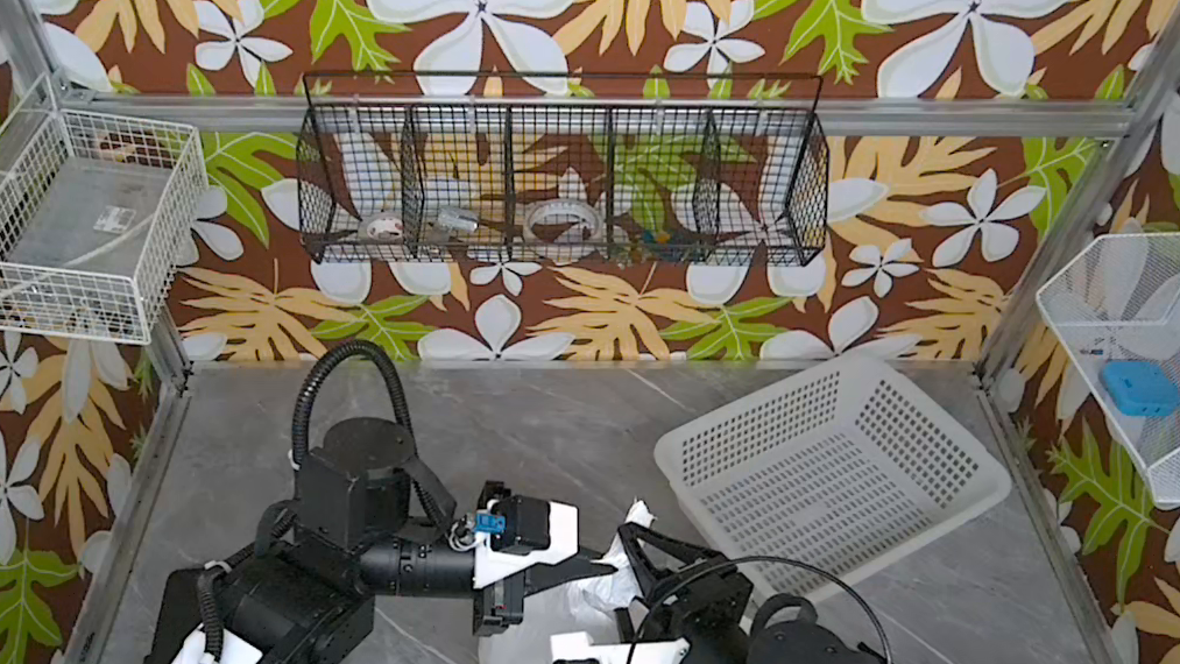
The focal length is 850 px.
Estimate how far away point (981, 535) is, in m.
1.07
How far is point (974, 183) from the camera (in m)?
1.04
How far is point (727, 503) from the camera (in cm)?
107.1
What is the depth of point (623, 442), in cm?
114.5
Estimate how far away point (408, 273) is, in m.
1.15
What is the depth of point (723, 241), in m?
1.11
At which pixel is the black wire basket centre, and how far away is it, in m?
(454, 166), 1.009 m
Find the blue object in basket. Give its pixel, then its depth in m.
(1139, 388), 0.841 m
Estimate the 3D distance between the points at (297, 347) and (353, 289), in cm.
14.9
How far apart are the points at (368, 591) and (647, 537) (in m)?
0.20
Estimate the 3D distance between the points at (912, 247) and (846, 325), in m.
0.15
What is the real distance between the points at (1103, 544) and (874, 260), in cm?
44.8
